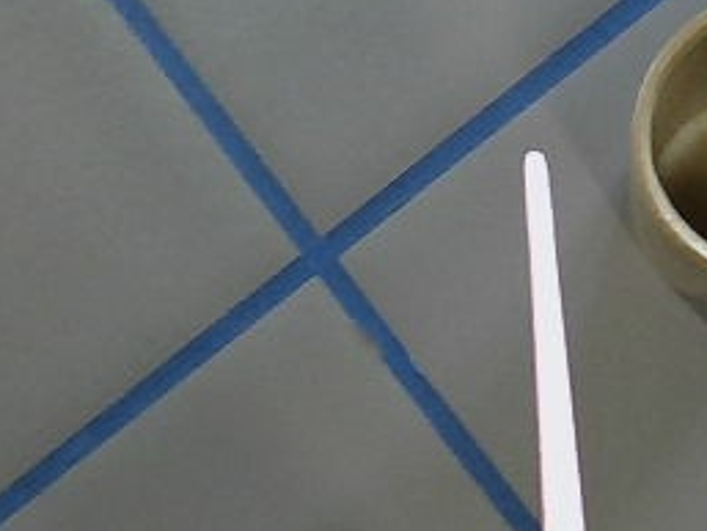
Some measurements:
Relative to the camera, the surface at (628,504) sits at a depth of 46.9 centimeters.
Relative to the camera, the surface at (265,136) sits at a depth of 50.6 centimeters.
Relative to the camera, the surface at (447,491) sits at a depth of 48.3 centimeters.
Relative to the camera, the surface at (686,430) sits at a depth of 46.7 centimeters.
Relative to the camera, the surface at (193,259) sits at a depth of 50.8 centimeters.
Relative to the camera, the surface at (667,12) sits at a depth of 48.0 centimeters.
